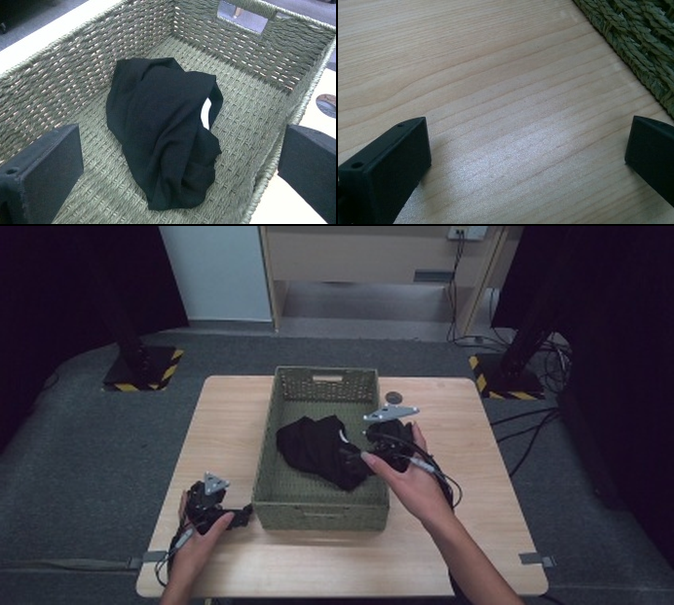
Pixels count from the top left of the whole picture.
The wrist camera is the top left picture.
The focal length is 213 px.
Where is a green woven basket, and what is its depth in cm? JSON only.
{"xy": [291, 44], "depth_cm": 30.3}
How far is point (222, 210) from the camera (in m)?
0.251
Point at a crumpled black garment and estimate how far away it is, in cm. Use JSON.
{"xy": [170, 132], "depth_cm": 24.3}
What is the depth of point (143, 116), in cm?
25.2
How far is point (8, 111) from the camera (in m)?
0.234
